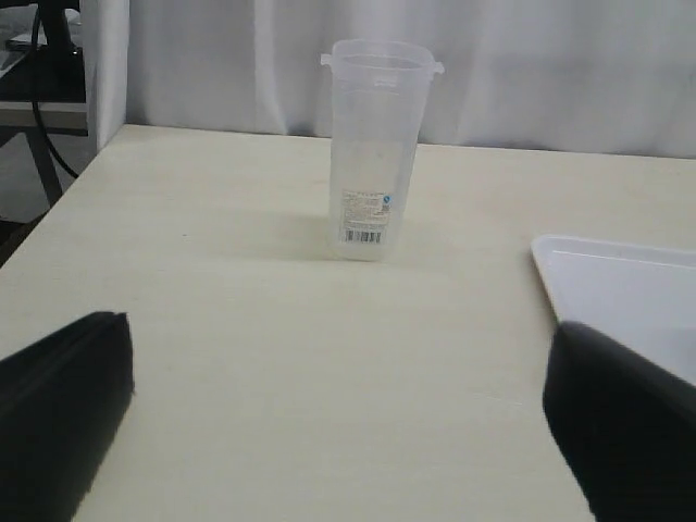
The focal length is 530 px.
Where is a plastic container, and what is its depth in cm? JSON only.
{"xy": [383, 78], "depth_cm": 37.2}
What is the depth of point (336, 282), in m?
0.435
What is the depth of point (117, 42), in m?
0.594
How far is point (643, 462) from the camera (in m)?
0.076
